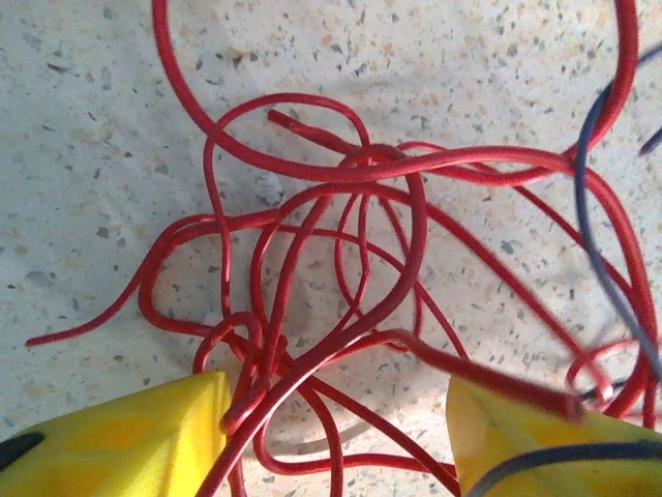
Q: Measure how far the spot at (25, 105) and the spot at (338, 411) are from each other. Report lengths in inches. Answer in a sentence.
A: I get 4.2 in.
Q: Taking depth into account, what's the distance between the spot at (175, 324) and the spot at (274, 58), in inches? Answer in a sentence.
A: It comes to 2.8 in.
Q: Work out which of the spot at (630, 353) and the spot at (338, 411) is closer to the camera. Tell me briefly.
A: Going with the spot at (338, 411).
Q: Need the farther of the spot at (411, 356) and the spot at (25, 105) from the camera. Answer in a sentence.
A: That's the spot at (411, 356).
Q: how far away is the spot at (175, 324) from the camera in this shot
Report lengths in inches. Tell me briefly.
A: Close to 3.8 in.
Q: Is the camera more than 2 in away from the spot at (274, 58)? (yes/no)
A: Yes
